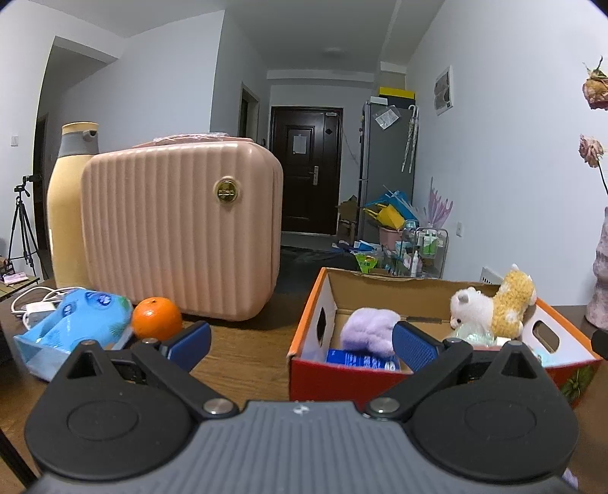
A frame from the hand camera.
- Find which of the spot at column 508, row 119 and the spot at column 476, row 125 lies farther from the camera.
- From the camera's viewpoint, the farther of the spot at column 508, row 119 and the spot at column 476, row 125 is the spot at column 476, row 125.
- I'd like the distance from the camera to the spot at column 272, row 186.
- Seen from the camera, the spot at column 272, row 186 lies at a depth of 35 cm.
- Guess how far the spot at column 331, row 28 is from the lens.
- The spot at column 331, row 28 sits 239 cm from the camera.
- How big is the depth gap between the spot at column 347, row 132 and the spot at column 171, row 173?
- The camera's distance to the spot at column 347, row 132 is greater than its distance to the spot at column 171, row 173 by 391 cm.
